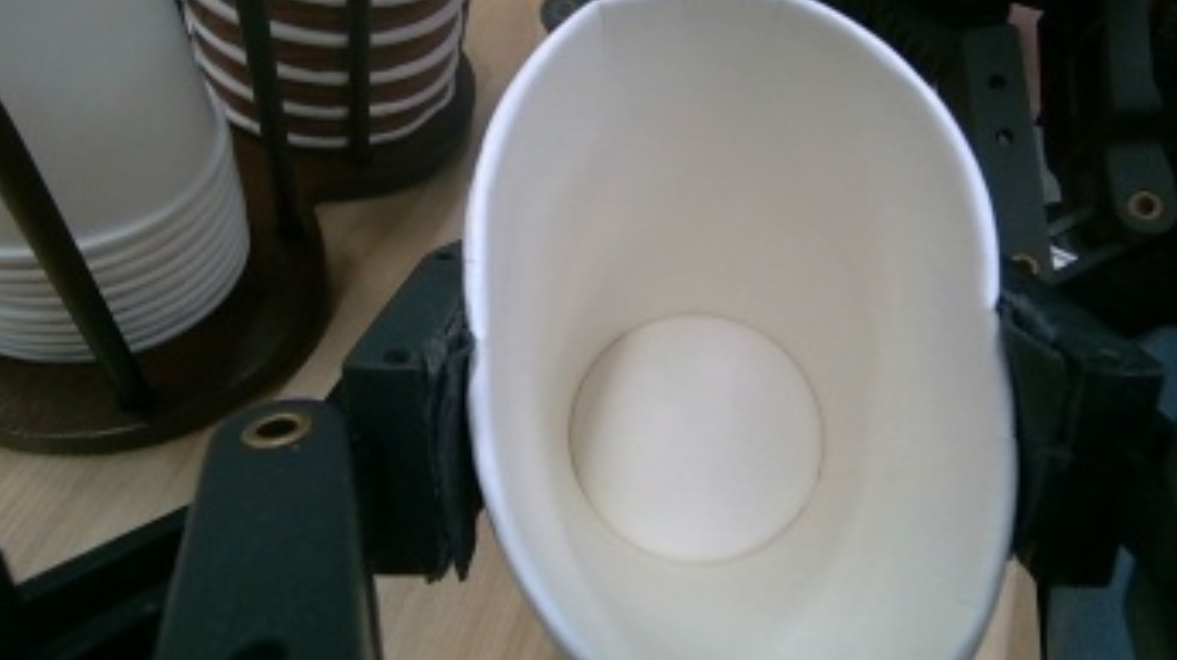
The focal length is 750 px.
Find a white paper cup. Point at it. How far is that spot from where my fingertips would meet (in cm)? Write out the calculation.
Where the fingertips would meet: pixel (702, 293), depth ≈ 11.2 cm
White paper cup: pixel (740, 391), depth ≈ 14.4 cm
Forward = object depth − fingertip depth = 14.4 − 11.2 = 3.2 cm
Right of the fingertips ≈ 1.0 cm
Down from the fingertips ≈ 2.0 cm
Distance = √(forward² + right² + down²) = √(3.2² + 1.0² + 2.0²) = 3.9 cm
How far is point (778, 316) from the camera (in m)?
0.14
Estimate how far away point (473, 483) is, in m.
0.08
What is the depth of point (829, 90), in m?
0.09
